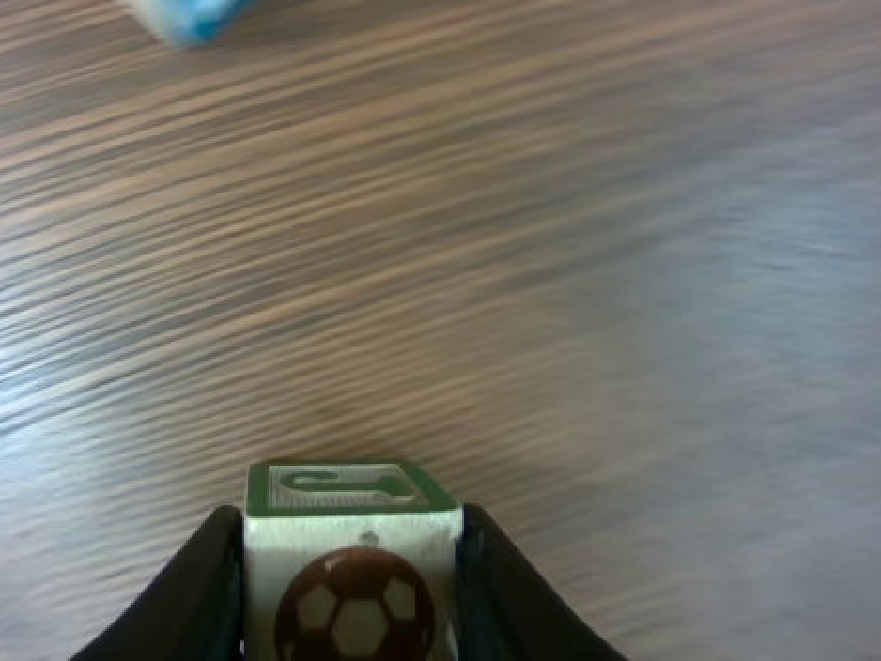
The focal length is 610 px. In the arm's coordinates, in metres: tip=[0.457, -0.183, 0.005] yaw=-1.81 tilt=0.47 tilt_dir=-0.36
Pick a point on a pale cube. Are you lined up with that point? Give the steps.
Pale cube: at (355, 596)
Spot straight below the gripper: (346, 540)
Offset right in the picture ≈ 0.000 m
Offset up in the picture ≈ -0.001 m
Picture right, in the arm's axes = (cos(yaw), sin(yaw)) = (cos(-1.81), sin(-1.81)) = (-0.237, -0.972)
Picture up, in the arm's axes = (-sin(yaw), cos(yaw)) = (0.972, -0.237)
Move = offset right × picture right + offset up × picture up = 0.000 × (-0.237, -0.972) + (-0.001) × (0.972, -0.237) = (-0.001, 0.000) m
Goal = tip + move = (0.457, -0.183) + (-0.001, 0.000) = (0.456, -0.183) m
Length of the move = √((-0.001)² + 0.000²) = 0.001 m
Lined up (within 0.02 m)? 0.001 < 0.02, so yes
